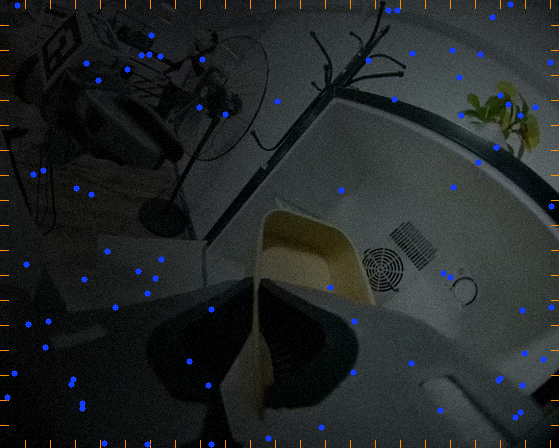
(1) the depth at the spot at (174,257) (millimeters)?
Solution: 354 mm
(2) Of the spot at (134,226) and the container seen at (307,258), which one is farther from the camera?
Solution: the spot at (134,226)
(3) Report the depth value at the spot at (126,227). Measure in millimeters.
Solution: 952 mm
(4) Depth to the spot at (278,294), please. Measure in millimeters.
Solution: 96 mm
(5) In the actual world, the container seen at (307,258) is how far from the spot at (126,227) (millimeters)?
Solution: 1378 mm
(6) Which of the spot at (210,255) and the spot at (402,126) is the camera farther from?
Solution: the spot at (210,255)
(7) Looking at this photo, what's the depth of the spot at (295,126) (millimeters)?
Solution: 551 mm
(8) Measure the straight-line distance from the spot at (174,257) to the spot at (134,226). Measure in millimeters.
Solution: 1065 mm
